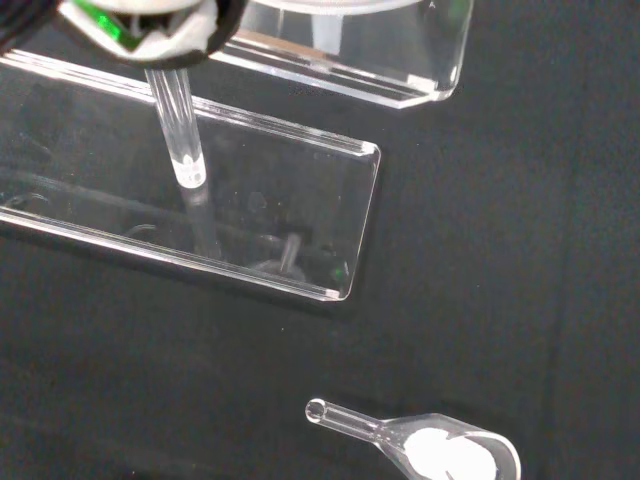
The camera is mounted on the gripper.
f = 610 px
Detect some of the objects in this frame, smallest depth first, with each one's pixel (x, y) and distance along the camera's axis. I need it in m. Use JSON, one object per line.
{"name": "clear plastic tray", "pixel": [399, 54], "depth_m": 0.158}
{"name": "clear glass funnel", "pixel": [427, 446], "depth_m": 0.297}
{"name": "clear plastic tray", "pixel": [282, 206], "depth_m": 0.339}

